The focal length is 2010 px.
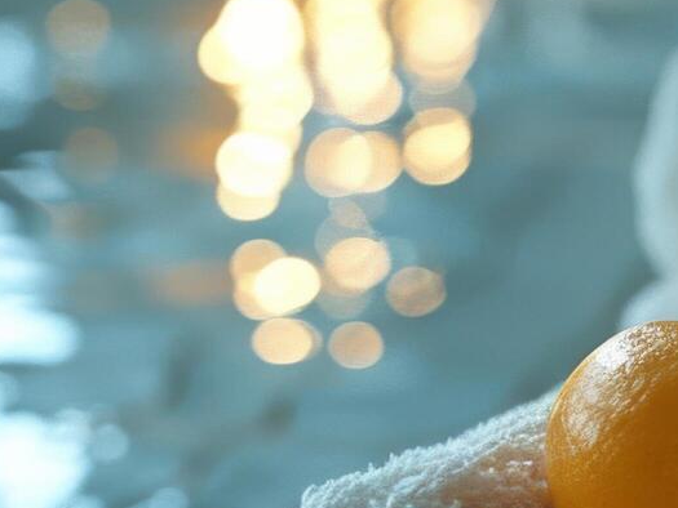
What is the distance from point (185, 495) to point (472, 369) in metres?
0.22

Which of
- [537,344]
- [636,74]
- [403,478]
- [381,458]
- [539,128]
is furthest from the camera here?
[636,74]

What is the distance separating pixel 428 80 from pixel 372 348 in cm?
100

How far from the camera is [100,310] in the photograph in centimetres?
105

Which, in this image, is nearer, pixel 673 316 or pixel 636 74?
pixel 673 316

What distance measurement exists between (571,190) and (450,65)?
63 centimetres

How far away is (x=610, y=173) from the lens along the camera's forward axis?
58.8 inches

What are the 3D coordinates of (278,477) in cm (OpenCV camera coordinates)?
(-2, 8, 76)

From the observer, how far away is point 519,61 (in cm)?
209

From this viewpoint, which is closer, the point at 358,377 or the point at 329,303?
the point at 358,377

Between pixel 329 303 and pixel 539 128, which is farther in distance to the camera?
pixel 539 128

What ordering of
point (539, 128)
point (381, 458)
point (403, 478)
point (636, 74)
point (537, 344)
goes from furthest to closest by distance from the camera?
point (636, 74)
point (539, 128)
point (537, 344)
point (381, 458)
point (403, 478)

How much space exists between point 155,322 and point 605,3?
172 cm

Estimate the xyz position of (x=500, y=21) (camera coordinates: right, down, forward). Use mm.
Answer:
(191, -278, 2398)

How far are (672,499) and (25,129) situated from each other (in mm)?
1324

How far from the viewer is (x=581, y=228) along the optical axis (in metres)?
1.29

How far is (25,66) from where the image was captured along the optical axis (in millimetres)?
2107

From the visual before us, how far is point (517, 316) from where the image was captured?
1.04 m

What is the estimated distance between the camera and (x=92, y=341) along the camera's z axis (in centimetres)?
98

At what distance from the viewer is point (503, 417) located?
1.68 feet

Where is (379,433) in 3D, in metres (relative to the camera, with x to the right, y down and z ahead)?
(0.02, 0.07, 0.82)

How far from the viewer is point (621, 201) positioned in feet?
4.54

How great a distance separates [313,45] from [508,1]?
550 mm
